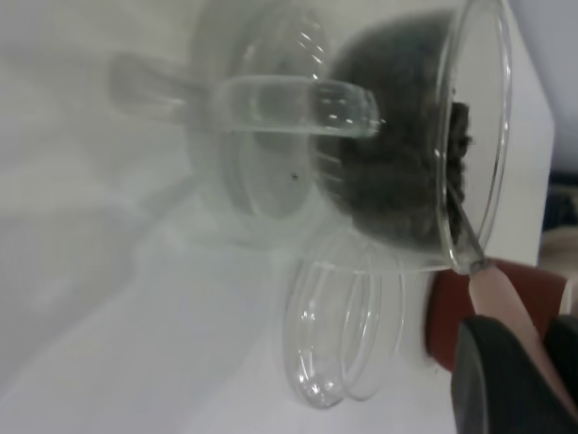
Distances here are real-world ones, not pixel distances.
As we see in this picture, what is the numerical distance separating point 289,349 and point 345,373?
0.223 feet

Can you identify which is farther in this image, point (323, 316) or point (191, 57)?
point (323, 316)

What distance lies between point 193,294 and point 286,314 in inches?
2.58

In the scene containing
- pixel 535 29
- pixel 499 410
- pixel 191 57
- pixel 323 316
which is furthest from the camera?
pixel 535 29

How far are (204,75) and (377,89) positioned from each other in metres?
0.06

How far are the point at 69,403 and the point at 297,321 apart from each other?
0.12 meters

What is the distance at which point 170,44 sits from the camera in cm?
17.8

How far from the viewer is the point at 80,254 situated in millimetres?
157

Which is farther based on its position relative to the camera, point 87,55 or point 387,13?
point 387,13

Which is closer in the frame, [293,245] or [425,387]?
[293,245]

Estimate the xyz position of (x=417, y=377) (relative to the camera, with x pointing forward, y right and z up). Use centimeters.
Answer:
(43.1, 9.6, -12.1)

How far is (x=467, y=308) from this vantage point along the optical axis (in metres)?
0.41

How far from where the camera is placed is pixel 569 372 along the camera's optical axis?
0.375ft

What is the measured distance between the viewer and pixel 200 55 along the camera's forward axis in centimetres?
18.9

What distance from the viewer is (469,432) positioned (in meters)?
0.12

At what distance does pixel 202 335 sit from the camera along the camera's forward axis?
0.21m

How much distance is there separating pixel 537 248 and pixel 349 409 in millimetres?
695

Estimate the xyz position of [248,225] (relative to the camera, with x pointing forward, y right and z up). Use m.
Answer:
(0.222, -0.016, -0.003)

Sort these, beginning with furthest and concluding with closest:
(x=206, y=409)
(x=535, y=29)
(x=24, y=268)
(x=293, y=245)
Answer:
(x=535, y=29)
(x=293, y=245)
(x=206, y=409)
(x=24, y=268)

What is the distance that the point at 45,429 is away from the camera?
0.15 m

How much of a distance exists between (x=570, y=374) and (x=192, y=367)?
12.9 centimetres

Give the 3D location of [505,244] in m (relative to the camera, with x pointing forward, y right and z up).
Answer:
(0.683, 0.257, -0.033)

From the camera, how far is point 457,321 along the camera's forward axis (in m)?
0.41
